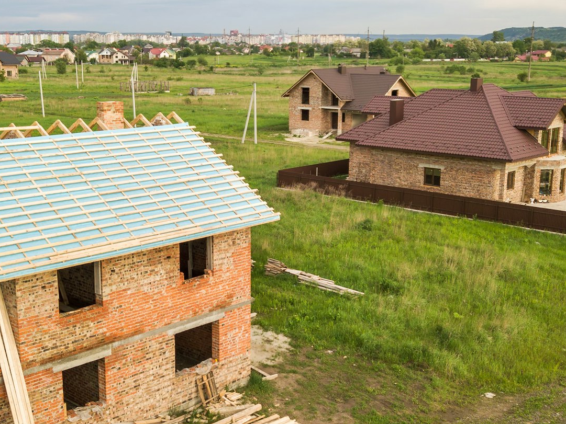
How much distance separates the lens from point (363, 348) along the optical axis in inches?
711

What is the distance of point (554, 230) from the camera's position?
93.4ft

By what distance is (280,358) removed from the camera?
17430 millimetres

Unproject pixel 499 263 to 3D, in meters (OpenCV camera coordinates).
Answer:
(7.52, 1.78, 23.91)

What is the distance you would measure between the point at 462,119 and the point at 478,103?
137cm

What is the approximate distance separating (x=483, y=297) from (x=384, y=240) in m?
6.14

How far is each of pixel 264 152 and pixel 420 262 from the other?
23.2 metres

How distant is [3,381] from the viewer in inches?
453

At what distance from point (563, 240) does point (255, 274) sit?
12655mm

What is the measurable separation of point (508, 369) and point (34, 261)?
1172 centimetres

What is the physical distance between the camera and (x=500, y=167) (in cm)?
3140

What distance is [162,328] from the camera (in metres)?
13.9

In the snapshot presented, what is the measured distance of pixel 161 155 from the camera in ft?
51.8

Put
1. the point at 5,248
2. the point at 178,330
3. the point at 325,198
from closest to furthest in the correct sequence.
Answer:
the point at 5,248
the point at 178,330
the point at 325,198

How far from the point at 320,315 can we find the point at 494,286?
5.95 m

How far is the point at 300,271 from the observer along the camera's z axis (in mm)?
23000

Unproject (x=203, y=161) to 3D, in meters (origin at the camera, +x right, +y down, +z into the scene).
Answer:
(-1.93, -1.23, 16.22)

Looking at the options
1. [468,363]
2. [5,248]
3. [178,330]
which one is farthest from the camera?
[468,363]

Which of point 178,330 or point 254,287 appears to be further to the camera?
point 254,287

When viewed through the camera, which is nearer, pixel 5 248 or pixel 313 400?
pixel 5 248

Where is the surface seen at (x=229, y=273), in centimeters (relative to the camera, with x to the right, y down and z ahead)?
(-122, 140, 1528)

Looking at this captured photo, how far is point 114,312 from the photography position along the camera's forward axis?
1302cm

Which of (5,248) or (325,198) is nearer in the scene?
(5,248)
